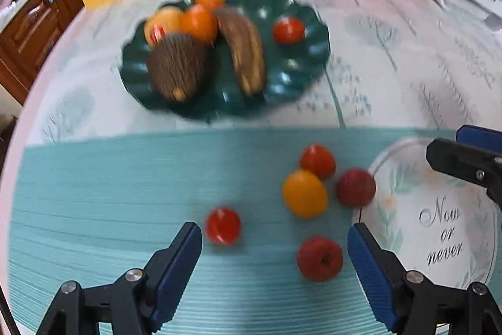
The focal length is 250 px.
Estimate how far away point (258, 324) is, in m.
0.160
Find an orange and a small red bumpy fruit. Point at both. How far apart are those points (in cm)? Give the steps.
Orange: pixel (305, 194), depth ≈ 17.6 cm
Small red bumpy fruit: pixel (320, 258), depth ≈ 15.8 cm
Offset across the image ≈ 4.3 cm
Depth offset = 17.6 − 15.8 = 1.8 cm
Total distance = √(offset across the image² + depth offset²) = √(4.3² + 1.8²) = 4.7 cm
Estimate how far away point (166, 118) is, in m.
0.225
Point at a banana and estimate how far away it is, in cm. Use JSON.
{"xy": [236, 26], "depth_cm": 22.6}
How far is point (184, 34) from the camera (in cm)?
19.1
